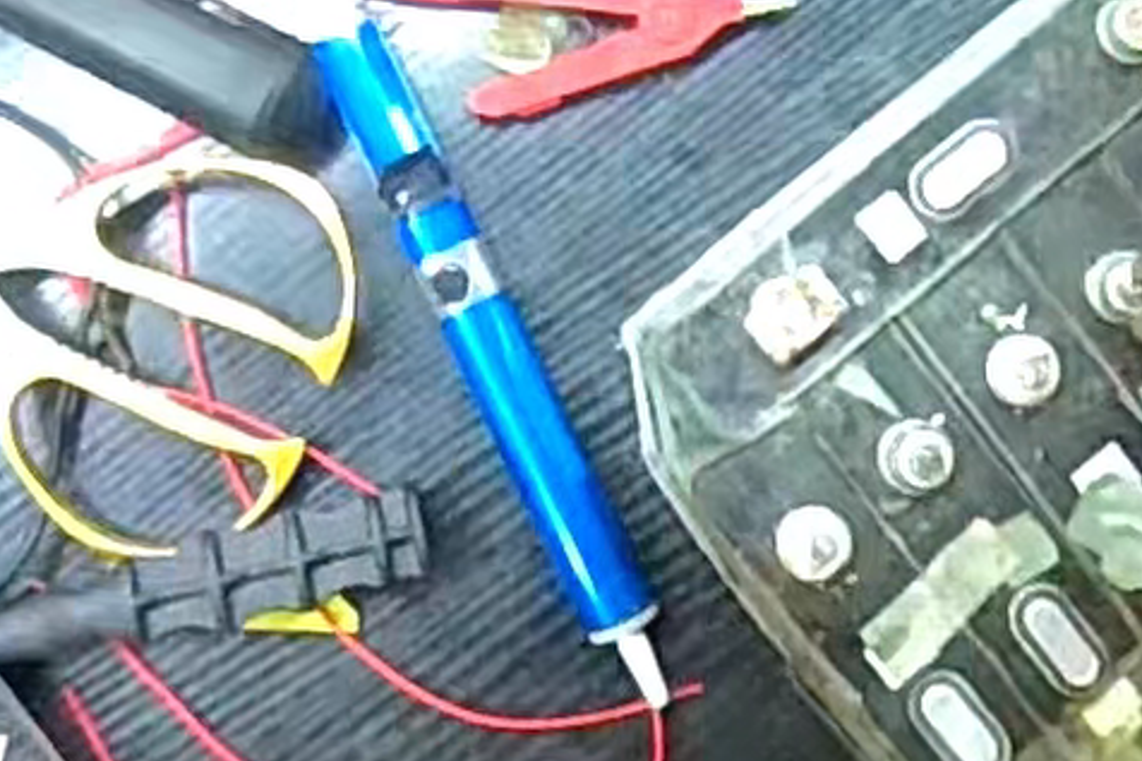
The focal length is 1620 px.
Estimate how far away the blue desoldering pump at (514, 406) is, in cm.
41.7
